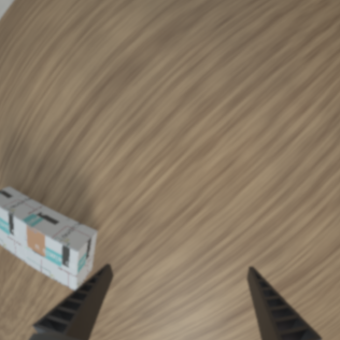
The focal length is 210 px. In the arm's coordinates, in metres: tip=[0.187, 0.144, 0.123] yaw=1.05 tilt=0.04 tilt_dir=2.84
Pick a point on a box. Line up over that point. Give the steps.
Box: at (41, 237)
Where the gripper would land: (182, 240)
Error right in the image ≈ -0.106 m
Error up in the image ≈ 0.013 m
Image right, in the arm's axes = (cos(yaw), sin(yaw)) = (cos(1.05), sin(1.05)) = (0.498, 0.867)
Image up, in the arm's axes = (-sin(yaw), cos(yaw)) = (-0.867, 0.498)
Move = error right × image right + error up × image up = -0.106 × (0.498, 0.867) + 0.013 × (-0.867, 0.498) = (-0.064, -0.085) m
Goal = tip + move = (0.187, 0.144) + (-0.064, -0.085) = (0.123, 0.059) m
Length of the move = √((-0.064)² + (-0.085)²) = 0.106 m
Lined up already (within 0.02 m)? 0.106 ≥ 0.02, so no
